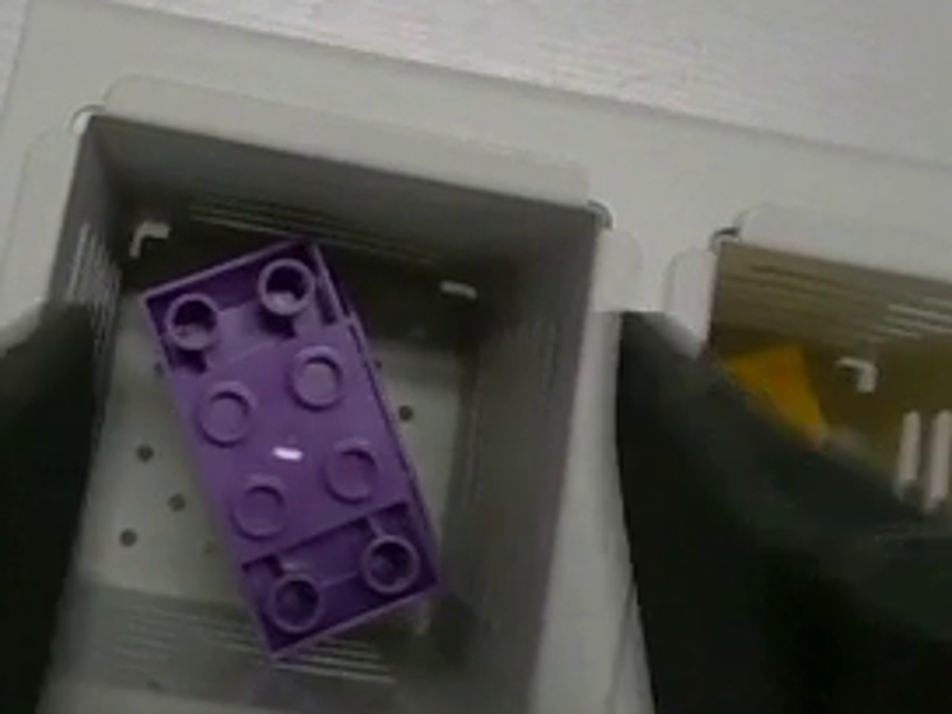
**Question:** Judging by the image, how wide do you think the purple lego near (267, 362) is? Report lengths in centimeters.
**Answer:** Somewhere near 3.2 cm.

